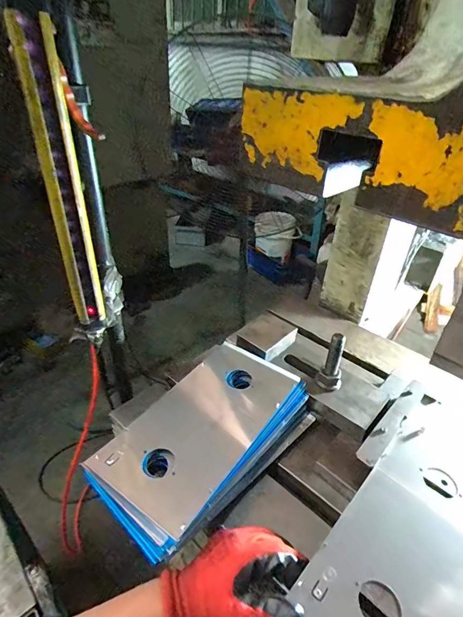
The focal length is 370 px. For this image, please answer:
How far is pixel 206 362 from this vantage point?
602 millimetres

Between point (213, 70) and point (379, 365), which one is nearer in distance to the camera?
point (379, 365)

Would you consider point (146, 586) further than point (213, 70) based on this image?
No

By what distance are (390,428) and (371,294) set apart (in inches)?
14.12

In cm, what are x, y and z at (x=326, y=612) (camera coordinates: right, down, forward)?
(8.9, 28.4, 34.1)

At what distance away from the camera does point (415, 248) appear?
990mm

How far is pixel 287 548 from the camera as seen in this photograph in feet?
1.267

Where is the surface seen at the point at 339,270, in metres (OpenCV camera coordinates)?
(0.238, -0.083, 0.806)

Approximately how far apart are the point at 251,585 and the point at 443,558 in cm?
20.1

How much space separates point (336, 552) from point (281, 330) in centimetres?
33.7

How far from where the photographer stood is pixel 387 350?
0.759 metres

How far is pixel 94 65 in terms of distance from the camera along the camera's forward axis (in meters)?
0.485

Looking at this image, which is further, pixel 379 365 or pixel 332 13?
pixel 379 365

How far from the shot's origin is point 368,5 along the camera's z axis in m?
0.383

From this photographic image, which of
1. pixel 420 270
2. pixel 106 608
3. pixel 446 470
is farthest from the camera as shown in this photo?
pixel 420 270

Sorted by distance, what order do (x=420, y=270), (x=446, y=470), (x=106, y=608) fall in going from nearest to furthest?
(x=106, y=608)
(x=446, y=470)
(x=420, y=270)

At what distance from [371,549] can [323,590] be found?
0.066m

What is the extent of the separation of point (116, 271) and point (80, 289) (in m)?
0.087

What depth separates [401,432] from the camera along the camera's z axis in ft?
1.665

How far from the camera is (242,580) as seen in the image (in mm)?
358

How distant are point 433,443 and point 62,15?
2.260 ft

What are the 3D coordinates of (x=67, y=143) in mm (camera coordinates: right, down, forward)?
(-179, -179, 406)

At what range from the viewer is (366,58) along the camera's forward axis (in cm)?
40.9
